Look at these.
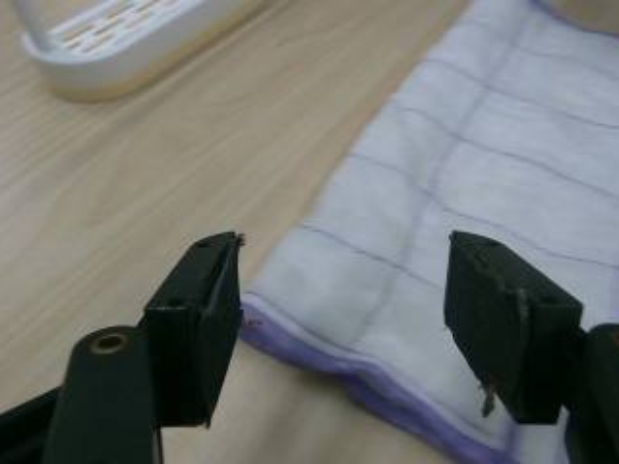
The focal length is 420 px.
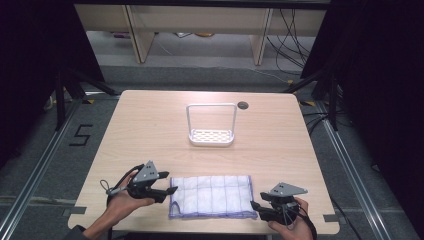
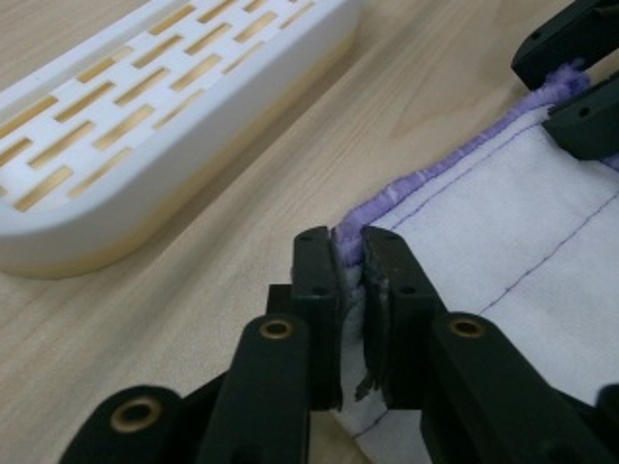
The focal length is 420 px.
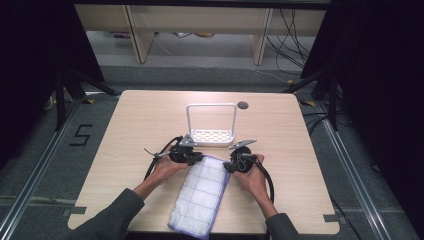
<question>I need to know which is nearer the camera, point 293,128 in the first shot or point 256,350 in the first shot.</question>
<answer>point 256,350 in the first shot</answer>
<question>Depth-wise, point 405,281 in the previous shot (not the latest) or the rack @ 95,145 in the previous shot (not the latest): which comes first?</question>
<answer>point 405,281 in the previous shot (not the latest)</answer>
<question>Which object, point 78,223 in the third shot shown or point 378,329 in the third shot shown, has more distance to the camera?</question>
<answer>point 78,223 in the third shot shown</answer>
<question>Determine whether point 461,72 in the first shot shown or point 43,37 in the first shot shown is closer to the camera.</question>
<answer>point 43,37 in the first shot shown</answer>
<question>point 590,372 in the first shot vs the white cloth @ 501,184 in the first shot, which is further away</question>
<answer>the white cloth @ 501,184 in the first shot</answer>
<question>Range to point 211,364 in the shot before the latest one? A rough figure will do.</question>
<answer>106 millimetres</answer>
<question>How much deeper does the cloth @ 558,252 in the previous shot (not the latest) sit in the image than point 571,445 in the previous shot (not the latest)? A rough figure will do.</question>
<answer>57 millimetres</answer>
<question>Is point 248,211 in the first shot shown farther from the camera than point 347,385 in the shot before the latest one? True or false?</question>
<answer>true</answer>
